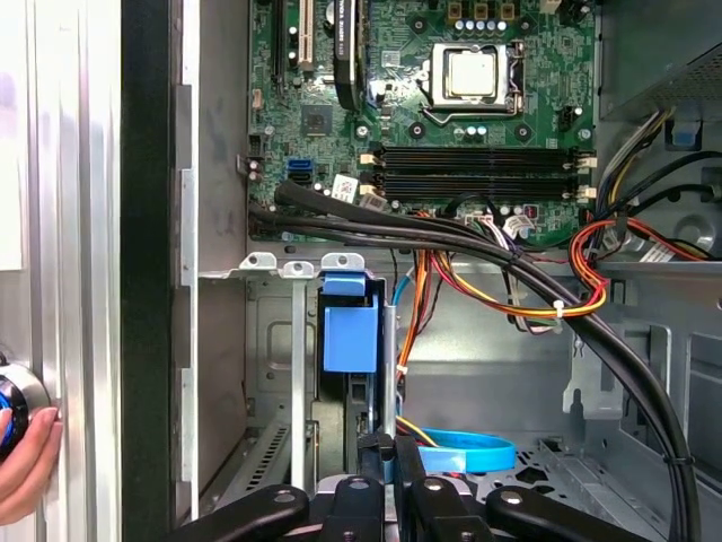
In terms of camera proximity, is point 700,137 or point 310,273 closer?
point 310,273

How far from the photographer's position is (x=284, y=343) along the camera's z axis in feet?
1.10

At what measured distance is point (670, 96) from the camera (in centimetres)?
27.7

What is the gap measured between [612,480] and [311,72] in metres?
0.34

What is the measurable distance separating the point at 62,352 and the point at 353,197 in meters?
0.27

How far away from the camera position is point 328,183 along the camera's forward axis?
31.9 cm

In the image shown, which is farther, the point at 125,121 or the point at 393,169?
the point at 393,169

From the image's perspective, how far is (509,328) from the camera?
1.102ft

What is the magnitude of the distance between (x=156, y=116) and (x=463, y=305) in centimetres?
24.4

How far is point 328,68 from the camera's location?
0.32 m

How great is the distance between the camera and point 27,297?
0.34 m

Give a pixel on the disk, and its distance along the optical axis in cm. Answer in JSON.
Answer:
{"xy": [351, 334], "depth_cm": 17.9}

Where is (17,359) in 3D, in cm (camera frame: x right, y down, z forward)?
(-26.8, 6.5, 34.4)

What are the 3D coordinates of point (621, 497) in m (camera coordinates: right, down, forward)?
(0.155, 0.132, 0.263)

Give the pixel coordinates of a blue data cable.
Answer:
(469, 452)

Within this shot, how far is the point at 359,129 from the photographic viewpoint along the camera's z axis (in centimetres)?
31.5

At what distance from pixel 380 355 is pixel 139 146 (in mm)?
124

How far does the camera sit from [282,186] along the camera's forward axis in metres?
0.26

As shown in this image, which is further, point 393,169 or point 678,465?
point 393,169
